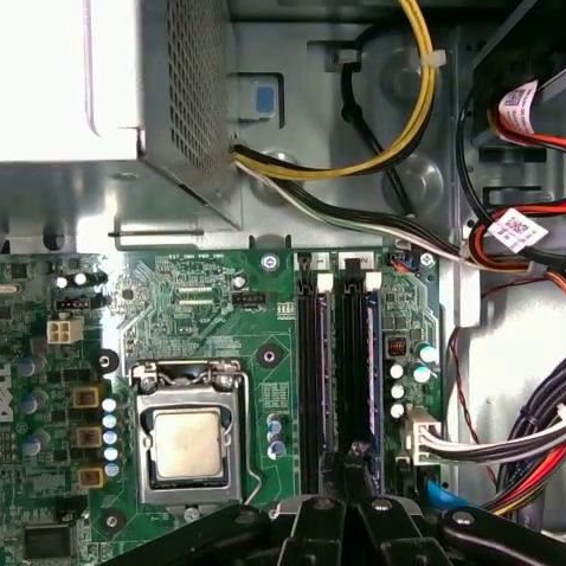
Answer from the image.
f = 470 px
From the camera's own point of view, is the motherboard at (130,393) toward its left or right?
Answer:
left
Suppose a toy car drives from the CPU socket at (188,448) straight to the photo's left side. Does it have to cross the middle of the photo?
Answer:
no
